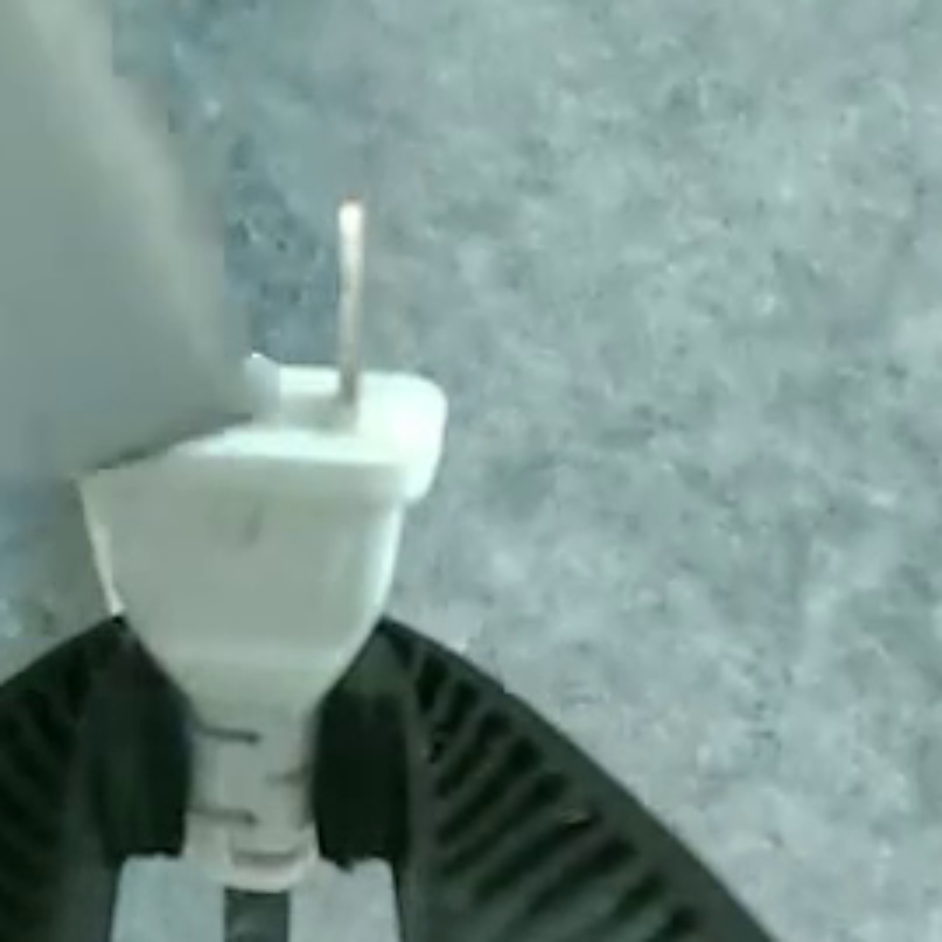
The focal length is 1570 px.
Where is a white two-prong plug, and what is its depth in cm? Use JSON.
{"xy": [246, 541], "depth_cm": 12.2}
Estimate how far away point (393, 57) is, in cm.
24.4
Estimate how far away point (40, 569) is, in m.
0.213
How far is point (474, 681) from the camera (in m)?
0.120
